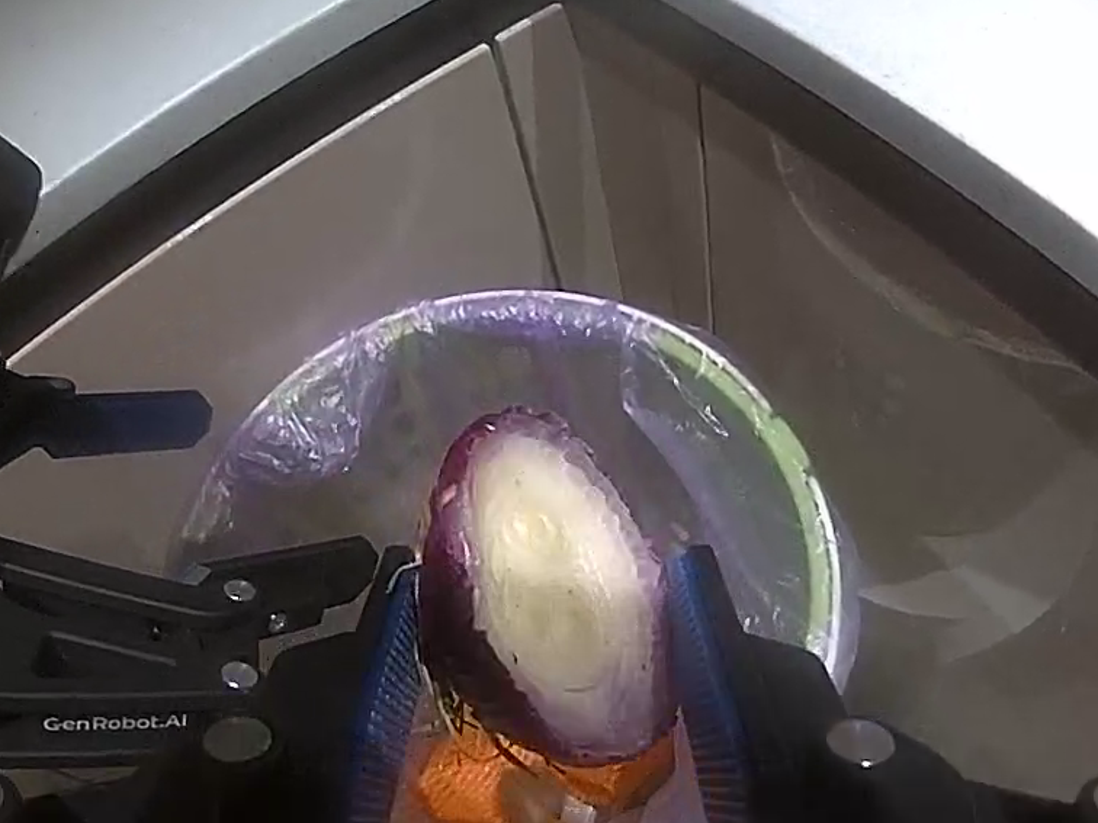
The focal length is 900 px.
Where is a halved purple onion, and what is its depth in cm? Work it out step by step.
Position in the image: (535, 563)
Edges: (420, 600), (660, 575)
Size in the image = √((660 − 420)² + (600 − 575)²) = 241 px
Actual size ≈ 3.2 cm
Distance = focal length × actual size ÷ size in the image = 900 × 3.2 ÷ 241 = 12.0 cm
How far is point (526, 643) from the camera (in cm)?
10.7
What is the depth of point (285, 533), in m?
0.391
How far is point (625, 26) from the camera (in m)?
0.334
